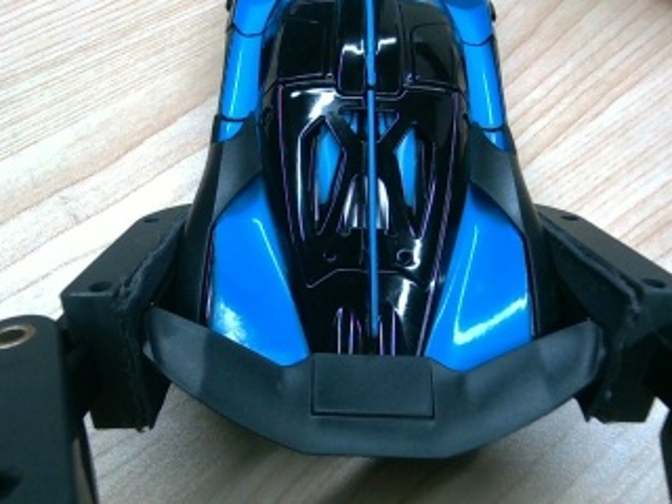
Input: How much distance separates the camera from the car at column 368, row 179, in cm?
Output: Measured from the camera, the car at column 368, row 179 is 8.3 cm away.
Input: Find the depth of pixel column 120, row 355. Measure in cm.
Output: Pixel column 120, row 355 sits 7.0 cm from the camera.
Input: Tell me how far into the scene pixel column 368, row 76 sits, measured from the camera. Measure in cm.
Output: The estimated depth of pixel column 368, row 76 from the camera is 8.9 cm.
